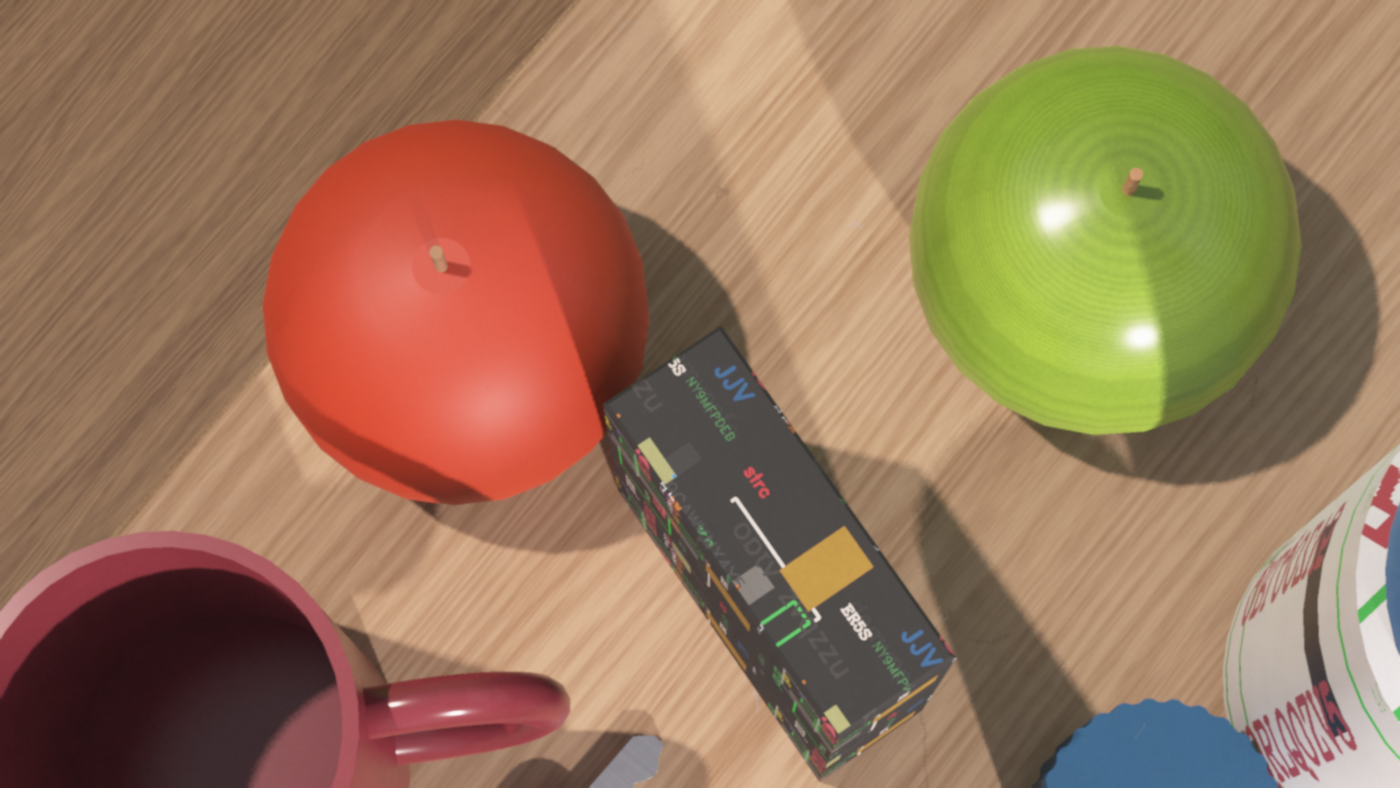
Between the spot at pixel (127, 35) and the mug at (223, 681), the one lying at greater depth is the spot at pixel (127, 35).
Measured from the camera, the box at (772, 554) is 521mm away.
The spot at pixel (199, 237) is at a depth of 1261mm.
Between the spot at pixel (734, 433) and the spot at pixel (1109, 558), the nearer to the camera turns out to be the spot at pixel (734, 433).
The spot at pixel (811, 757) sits 581mm from the camera.
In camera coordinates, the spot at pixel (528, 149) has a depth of 569mm.
